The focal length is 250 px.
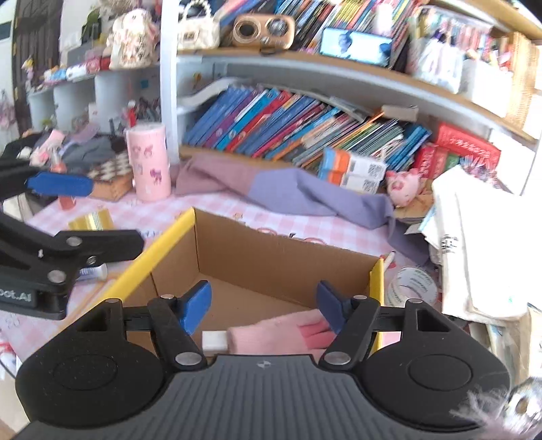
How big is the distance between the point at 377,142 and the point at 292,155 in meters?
0.221

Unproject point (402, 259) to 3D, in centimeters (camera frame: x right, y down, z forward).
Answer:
(27.2, 6.7, 43.4)

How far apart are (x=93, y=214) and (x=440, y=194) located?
602mm

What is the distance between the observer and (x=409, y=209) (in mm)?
491

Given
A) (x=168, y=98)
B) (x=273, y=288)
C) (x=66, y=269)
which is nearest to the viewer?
(x=66, y=269)

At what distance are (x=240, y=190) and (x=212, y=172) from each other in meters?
0.084

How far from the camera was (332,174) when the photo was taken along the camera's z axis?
55.8 centimetres

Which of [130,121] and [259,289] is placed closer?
[259,289]

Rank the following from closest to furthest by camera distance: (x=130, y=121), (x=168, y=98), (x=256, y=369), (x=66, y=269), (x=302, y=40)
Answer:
(x=256, y=369)
(x=66, y=269)
(x=302, y=40)
(x=168, y=98)
(x=130, y=121)

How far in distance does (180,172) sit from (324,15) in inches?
20.21

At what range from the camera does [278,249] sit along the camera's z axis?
0.974 ft

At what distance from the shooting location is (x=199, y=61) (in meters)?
0.601

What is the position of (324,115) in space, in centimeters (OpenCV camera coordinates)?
(14.9, -25.9, 55.0)

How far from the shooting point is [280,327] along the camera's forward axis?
0.945 feet

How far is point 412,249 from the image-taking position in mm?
444

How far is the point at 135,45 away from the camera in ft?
1.641

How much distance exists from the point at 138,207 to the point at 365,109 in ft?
1.922

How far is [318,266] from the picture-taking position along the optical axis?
0.290 m

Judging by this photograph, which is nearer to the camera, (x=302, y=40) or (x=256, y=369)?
(x=256, y=369)

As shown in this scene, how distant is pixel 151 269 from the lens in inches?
9.93

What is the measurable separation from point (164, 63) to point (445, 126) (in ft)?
2.372

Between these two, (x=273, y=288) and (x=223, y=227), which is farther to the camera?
(x=273, y=288)

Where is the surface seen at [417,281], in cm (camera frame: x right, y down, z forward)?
(25.9, 9.4, 35.8)
